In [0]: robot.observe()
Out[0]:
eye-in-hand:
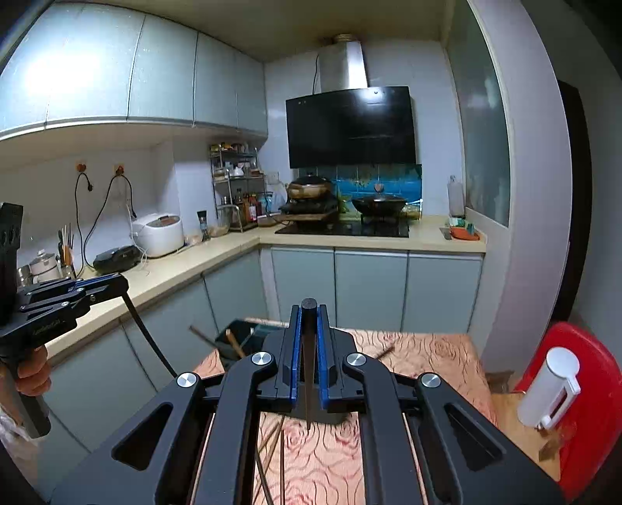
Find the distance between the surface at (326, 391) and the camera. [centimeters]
6.7 cm
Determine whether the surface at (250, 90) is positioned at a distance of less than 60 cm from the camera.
no
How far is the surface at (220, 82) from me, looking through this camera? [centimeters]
113.0 cm
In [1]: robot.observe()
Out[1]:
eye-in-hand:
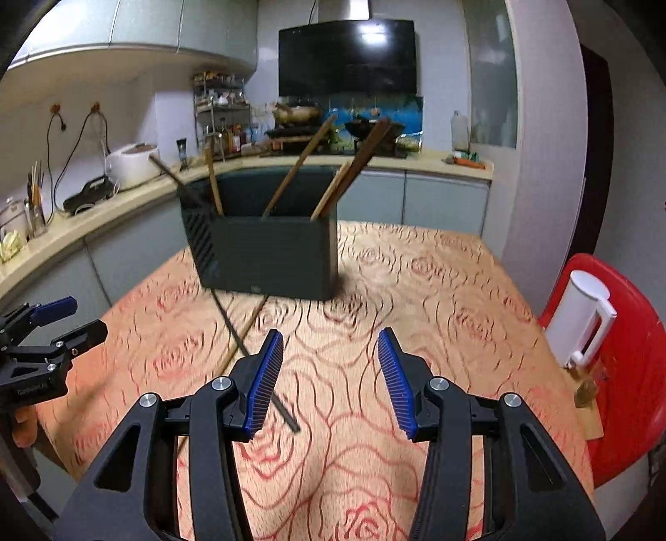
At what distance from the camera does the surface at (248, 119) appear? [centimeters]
152.9 cm
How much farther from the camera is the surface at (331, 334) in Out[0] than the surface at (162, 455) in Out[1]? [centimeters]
4.9 cm
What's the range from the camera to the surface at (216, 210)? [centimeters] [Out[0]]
151.7 cm
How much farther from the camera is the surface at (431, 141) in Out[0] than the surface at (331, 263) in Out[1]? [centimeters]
97.6 cm
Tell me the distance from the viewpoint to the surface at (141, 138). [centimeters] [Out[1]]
98.1 cm
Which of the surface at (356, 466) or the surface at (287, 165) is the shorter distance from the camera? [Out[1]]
the surface at (356, 466)
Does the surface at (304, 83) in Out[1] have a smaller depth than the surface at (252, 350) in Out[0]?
no
